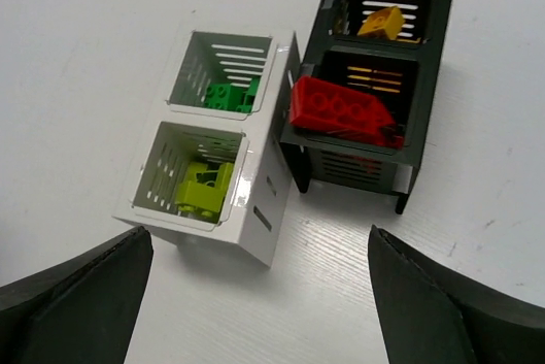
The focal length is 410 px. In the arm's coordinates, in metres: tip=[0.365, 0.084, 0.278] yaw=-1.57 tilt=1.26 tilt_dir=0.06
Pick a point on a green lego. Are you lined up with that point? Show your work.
Green lego: at (222, 97)
Where the gripper would land if lowered straight down: (318, 304)
Offset right in the picture ≈ -0.082 m
Offset up in the picture ≈ 0.189 m
Picture right, in the arm's axes = (cos(yaw), sin(yaw)) = (cos(-1.57), sin(-1.57)) = (0.001, -1.000)
Picture up, in the arm's axes = (-sin(yaw), cos(yaw)) = (1.000, 0.001)
Move = offset right * picture right + offset up * picture up = -0.082 * (0.001, -1.000) + 0.189 * (1.000, 0.001) = (0.189, 0.082) m
Target = tip + move = (0.365, 0.084) + (0.189, 0.082) = (0.554, 0.166) m
Length of the move = sqrt(0.189^2 + 0.082^2) = 0.206 m
Lined up (within 0.02 m)? 0.206 >= 0.02, so no
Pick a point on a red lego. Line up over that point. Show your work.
Red lego: at (325, 107)
Where the gripper would land if lowered straight down: (318, 304)
Offset right in the picture ≈ 0.021 m
Offset up in the picture ≈ 0.125 m
Picture right, in the arm's axes = (cos(yaw), sin(yaw)) = (cos(-1.57), sin(-1.57)) = (0.001, -1.000)
Picture up, in the arm's axes = (-sin(yaw), cos(yaw)) = (1.000, 0.001)
Move = offset right * picture right + offset up * picture up = 0.021 * (0.001, -1.000) + 0.125 * (1.000, 0.001) = (0.125, -0.021) m
Target = tip + move = (0.365, 0.084) + (0.125, -0.021) = (0.490, 0.063) m
Length of the move = sqrt(0.125^2 + (-0.021)^2) = 0.127 m
Already lined up (within 0.02 m)? 0.127 >= 0.02, so no
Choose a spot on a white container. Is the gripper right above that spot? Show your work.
White container: at (185, 133)
Where the gripper would land if lowered straight down: (318, 304)
Offset right in the picture ≈ -0.100 m
Offset up in the picture ≈ 0.132 m
Picture right, in the arm's axes = (cos(yaw), sin(yaw)) = (cos(-1.57), sin(-1.57)) = (0.001, -1.000)
Picture up, in the arm's axes = (-sin(yaw), cos(yaw)) = (1.000, 0.001)
Move = offset right * picture right + offset up * picture up = -0.100 * (0.001, -1.000) + 0.132 * (1.000, 0.001) = (0.132, 0.100) m
Target = tip + move = (0.365, 0.084) + (0.132, 0.100) = (0.497, 0.184) m
Length of the move = sqrt(0.132^2 + 0.100^2) = 0.166 m
Lined up (within 0.02 m)? 0.166 >= 0.02, so no
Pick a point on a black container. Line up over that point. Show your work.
Black container: at (396, 71)
Where the gripper would land if lowered straight down: (318, 304)
Offset right in the picture ≈ 0.080 m
Offset up in the picture ≈ 0.176 m
Picture right, in the arm's axes = (cos(yaw), sin(yaw)) = (cos(-1.57), sin(-1.57)) = (0.001, -1.000)
Picture up, in the arm's axes = (-sin(yaw), cos(yaw)) = (1.000, 0.001)
Move = offset right * picture right + offset up * picture up = 0.080 * (0.001, -1.000) + 0.176 * (1.000, 0.001) = (0.176, -0.080) m
Target = tip + move = (0.365, 0.084) + (0.176, -0.080) = (0.541, 0.004) m
Length of the move = sqrt(0.176^2 + (-0.080)^2) = 0.193 m
Already lined up (within 0.02 m)? 0.193 >= 0.02, so no
